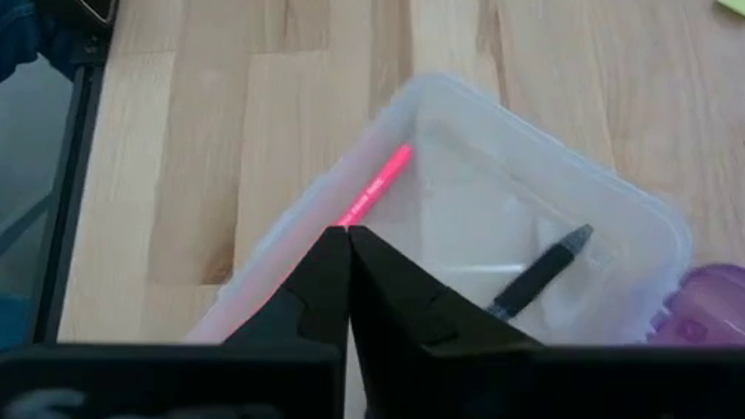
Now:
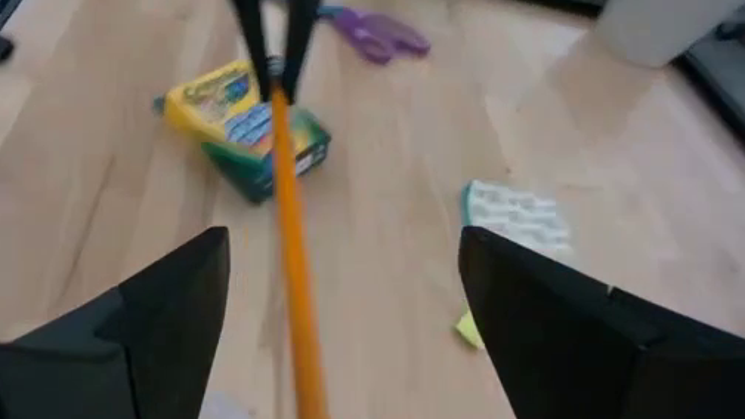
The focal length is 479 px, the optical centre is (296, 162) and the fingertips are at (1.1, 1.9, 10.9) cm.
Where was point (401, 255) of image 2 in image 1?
out of view
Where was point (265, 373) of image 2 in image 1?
[488, 73]
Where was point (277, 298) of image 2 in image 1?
[488, 0]
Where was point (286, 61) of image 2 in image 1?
out of view
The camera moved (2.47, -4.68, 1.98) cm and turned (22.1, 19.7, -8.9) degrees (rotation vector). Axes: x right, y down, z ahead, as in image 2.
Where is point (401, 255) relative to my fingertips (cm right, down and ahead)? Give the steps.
In image 1: out of view, so can't triangulate
Depth by eye ≈ 31.8 cm
Right of the camera = (x − centre x) × depth ÷ focal length = (401 − 296) × 31.8 ÷ 479 = 7.0 cm
Down from the camera = (y − centre y) × depth ÷ focal length = (255 − 162) × 31.8 ÷ 479 = 6.2 cm
Offset = (right, down, depth) − fingertips = (7.0, 6.2, 31.8) − (1.1, 1.9, 10.9) = (5.9, 4.3, 20.9) cm
Between the fingers? no
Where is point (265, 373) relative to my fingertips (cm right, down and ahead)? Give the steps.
In image 1: (488, 73)
Lens distortion: small
With the camera's turn undone = (488, 73) rotated by (-22.1, -19.7, 8.9) degrees = (310, 278)
Shift in y = 278 − 373 = -95 px
Pixels from centre = 278 − 162 = 116 px
Depth = (focal length × move down − pixels from centre × move ahead) ÷ shift = (479 × (-4.68) − 116 × 1.98) ÷ (-95) = (-2241.72 − 229.68) ÷ (-95) = -2471.4 ÷ (-95) = 26.0 cm
Right of the camera = (x − centre x) × depth ÷ focal length = (265 − 296) × 26.0 ÷ 479 = -1.7 cm
Down from the camera = (y − centre y) × depth ÷ focal length = (373 − 162) × 26.0 ÷ 479 = 11.5 cm
Offset = (right, down, depth) − fingertips = (-1.7, 11.5, 26.0) − (1.1, 1.9, 10.9) = (-2.8, 9.6, 15.1) cm
Between the fingers? no
